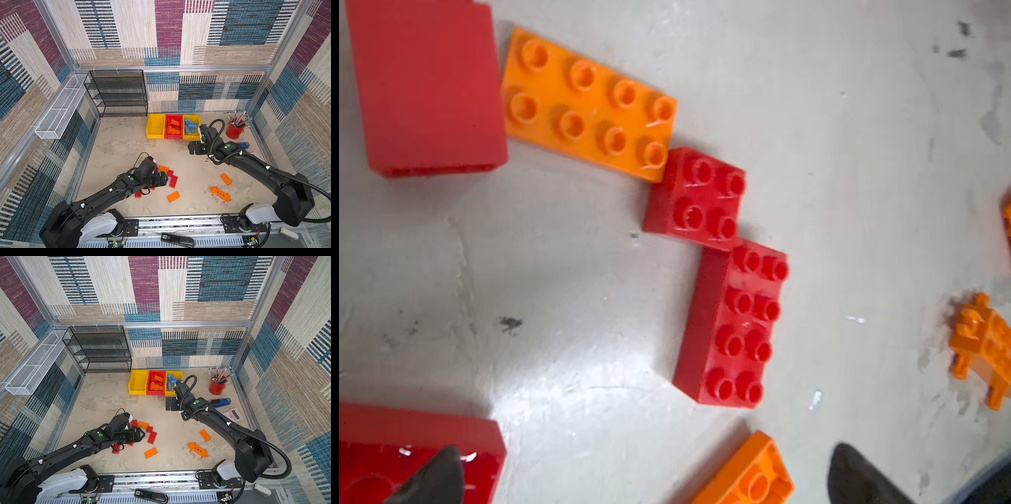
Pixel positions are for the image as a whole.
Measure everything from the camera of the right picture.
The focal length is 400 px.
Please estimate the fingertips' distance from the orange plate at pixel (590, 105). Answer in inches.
4.1 in
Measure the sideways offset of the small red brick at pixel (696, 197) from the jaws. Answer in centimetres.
2.1 cm to the right
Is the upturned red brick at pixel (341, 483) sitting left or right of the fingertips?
left
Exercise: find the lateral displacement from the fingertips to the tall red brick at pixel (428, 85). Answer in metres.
0.051 m to the left
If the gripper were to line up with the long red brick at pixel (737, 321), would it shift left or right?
right
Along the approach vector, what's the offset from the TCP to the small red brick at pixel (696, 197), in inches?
3.2 in
